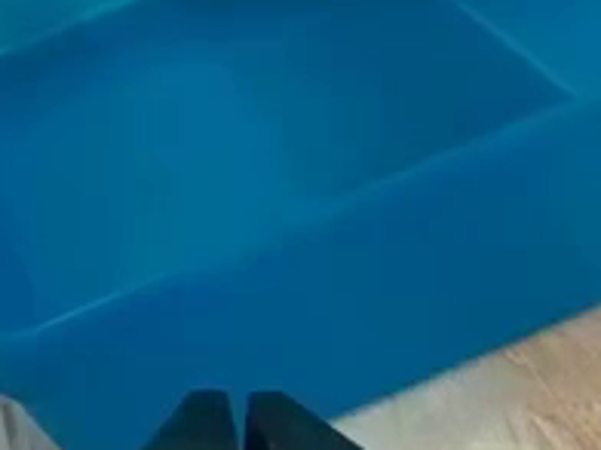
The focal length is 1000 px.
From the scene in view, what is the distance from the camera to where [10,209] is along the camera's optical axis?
0.322m

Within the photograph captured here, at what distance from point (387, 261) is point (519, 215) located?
0.030 m

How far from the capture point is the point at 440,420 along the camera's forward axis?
0.228 m

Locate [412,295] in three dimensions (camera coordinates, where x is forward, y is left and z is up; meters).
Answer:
(0.216, -0.023, -0.015)

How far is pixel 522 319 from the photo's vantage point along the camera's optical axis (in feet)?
0.778

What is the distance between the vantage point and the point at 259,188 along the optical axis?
30.5 centimetres

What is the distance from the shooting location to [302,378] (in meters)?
0.218

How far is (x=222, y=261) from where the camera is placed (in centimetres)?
18.7

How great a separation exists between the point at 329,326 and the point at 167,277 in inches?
1.73

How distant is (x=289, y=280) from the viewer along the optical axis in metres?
0.197

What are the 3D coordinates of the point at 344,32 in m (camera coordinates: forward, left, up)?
(0.360, -0.014, 0.069)

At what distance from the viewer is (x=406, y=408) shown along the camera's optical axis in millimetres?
232

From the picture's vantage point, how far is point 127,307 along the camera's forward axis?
17.8 cm

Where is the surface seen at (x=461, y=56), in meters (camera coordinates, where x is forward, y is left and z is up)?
(0.332, -0.050, 0.054)
